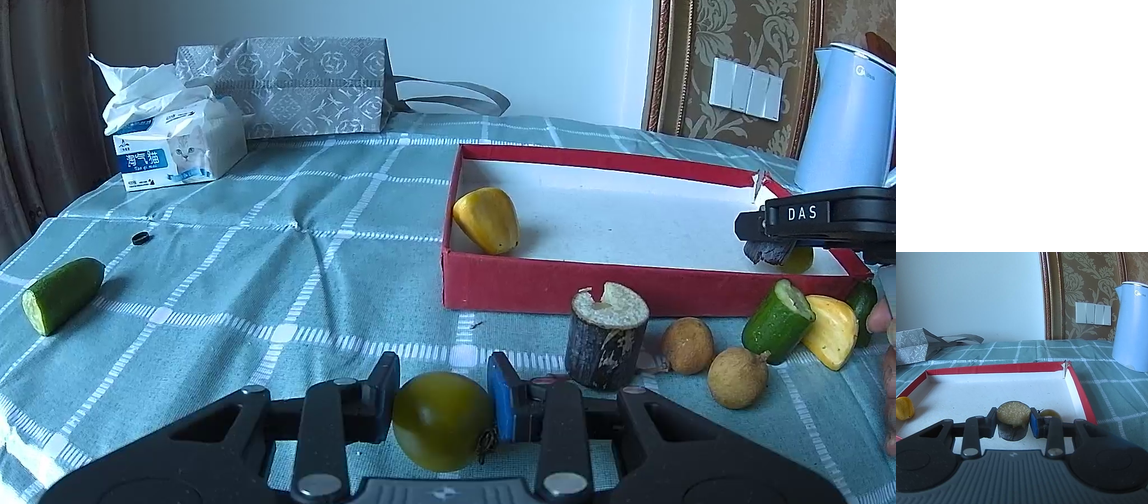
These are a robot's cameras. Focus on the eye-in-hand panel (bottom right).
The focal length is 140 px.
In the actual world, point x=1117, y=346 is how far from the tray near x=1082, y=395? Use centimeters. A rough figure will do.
27 centimeters
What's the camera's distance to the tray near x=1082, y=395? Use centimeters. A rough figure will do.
18 centimeters
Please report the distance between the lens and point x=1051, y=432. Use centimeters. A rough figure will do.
8 centimeters
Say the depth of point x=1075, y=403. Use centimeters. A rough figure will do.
21 centimeters
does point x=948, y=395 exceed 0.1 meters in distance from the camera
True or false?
True
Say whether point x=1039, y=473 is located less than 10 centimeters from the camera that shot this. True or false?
True
